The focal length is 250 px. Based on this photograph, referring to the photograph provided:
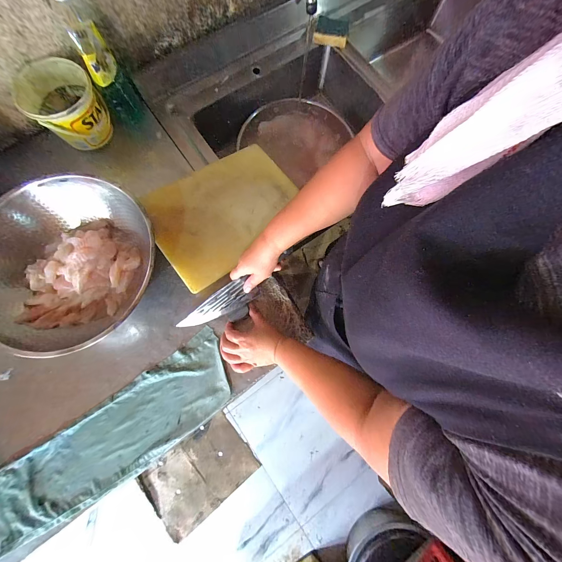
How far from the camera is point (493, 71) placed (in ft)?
0.554

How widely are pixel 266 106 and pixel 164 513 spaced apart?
69.05 inches

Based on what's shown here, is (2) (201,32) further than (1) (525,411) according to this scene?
Yes

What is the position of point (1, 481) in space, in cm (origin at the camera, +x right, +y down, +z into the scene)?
(-52.8, 37.8, 47.2)

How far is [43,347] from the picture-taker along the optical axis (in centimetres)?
45.2

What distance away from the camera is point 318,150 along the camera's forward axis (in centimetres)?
83.5

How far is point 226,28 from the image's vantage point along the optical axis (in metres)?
0.700

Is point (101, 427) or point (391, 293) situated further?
point (101, 427)

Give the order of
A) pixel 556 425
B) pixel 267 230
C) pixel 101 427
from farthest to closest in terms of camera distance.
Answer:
pixel 101 427
pixel 267 230
pixel 556 425

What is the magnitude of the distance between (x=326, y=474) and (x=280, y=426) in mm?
316

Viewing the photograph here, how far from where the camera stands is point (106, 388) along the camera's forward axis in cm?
51.8

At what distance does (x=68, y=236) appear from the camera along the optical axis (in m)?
0.534

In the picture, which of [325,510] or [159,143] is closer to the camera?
[159,143]

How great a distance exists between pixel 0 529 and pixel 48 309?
1.335 feet

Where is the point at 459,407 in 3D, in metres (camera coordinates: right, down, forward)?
(0.118, 0.083, 0.165)

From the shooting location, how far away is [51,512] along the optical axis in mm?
470

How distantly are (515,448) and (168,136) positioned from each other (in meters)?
0.816

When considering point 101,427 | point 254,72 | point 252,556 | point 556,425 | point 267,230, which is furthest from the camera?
point 252,556

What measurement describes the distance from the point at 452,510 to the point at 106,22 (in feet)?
3.143

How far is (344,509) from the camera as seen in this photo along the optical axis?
1199 mm

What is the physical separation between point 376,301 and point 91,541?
2.181 metres

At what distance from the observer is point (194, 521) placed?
117.0 centimetres

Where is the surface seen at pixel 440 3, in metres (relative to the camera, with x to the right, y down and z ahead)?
(0.608, -1.058, 0.952)
